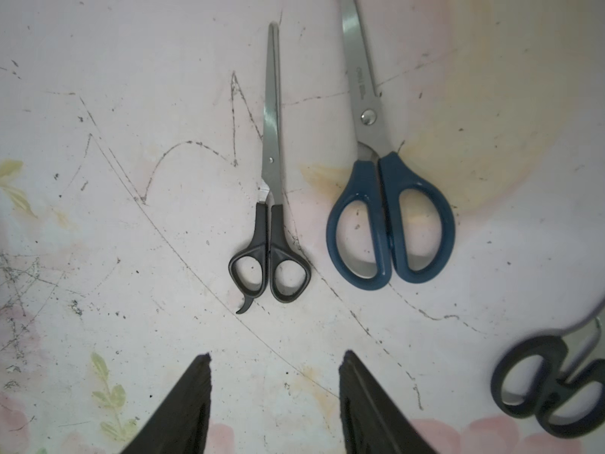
Measured left/right from the fingertips, the small black scissors at (x=572, y=367) sit 6.7 inches to the right.
The forward offset of the small black scissors at (x=572, y=367) from the gripper's fingertips along the gripper's axis is 1.4 inches.
